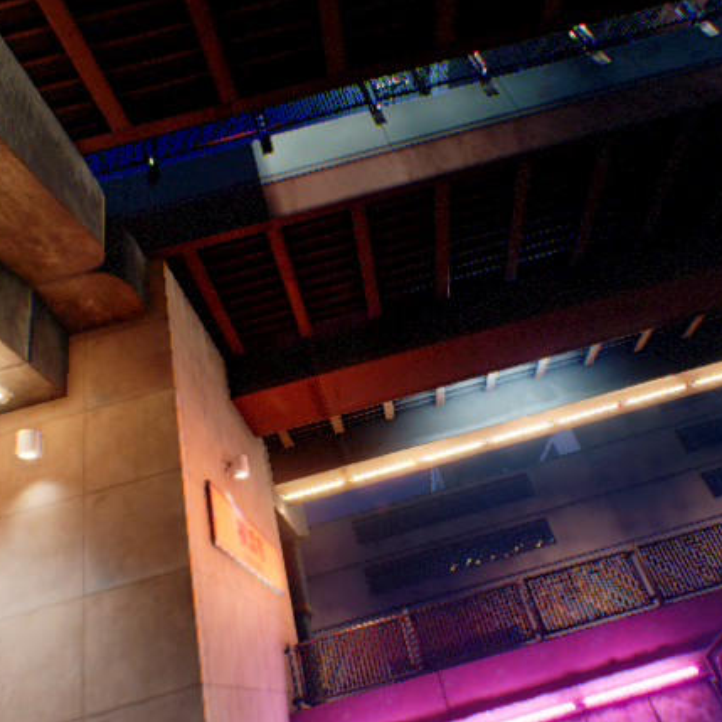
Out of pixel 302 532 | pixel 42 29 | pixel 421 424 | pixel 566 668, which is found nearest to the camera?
pixel 42 29

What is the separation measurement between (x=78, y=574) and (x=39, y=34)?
7387 millimetres

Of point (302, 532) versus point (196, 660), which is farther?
point (302, 532)

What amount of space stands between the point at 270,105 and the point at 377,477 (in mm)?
12850

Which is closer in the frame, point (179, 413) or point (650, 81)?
point (179, 413)

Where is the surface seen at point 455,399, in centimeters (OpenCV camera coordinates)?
(320, 139, 1827)

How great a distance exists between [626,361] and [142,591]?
16781 mm

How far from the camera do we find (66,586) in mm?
7196

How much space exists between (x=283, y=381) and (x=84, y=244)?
18.2 ft

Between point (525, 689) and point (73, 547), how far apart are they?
321 inches

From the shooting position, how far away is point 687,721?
28.8 feet

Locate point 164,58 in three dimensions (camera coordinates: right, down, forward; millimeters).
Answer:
(-2901, -4401, 8451)

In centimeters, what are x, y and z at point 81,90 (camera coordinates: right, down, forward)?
(-423, -404, 865)

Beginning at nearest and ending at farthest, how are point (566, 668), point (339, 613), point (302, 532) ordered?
point (566, 668), point (302, 532), point (339, 613)

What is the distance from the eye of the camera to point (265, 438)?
17784mm

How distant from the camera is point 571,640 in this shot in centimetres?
976

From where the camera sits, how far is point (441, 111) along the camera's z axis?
12.2m

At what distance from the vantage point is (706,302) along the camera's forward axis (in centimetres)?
1459

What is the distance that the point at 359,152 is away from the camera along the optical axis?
462 inches

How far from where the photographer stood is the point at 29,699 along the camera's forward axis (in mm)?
6435

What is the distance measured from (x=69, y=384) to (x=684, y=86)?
1337 cm

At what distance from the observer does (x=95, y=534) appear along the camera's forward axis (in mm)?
7583

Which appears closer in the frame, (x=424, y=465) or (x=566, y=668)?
(x=566, y=668)
